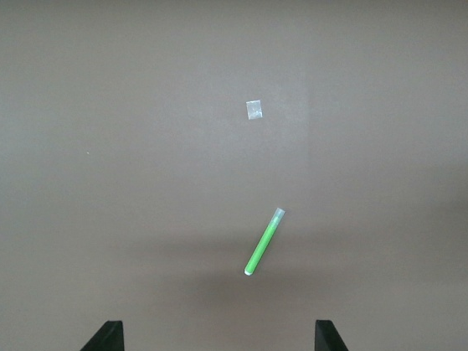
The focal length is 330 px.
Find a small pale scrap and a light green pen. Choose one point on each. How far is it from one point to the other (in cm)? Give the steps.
Small pale scrap: pixel (253, 105), depth ≈ 55.1 cm
Light green pen: pixel (270, 230), depth ≈ 56.4 cm
Gap across the image ≈ 21.6 cm
Depth gap = 56.4 - 55.1 = 1.3 cm
Distance = √(gap across the image² + depth gap²) = √(21.6² + 1.3²) = 21.6 cm
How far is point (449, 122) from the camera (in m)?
0.541
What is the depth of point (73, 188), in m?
0.581
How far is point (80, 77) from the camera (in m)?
0.556
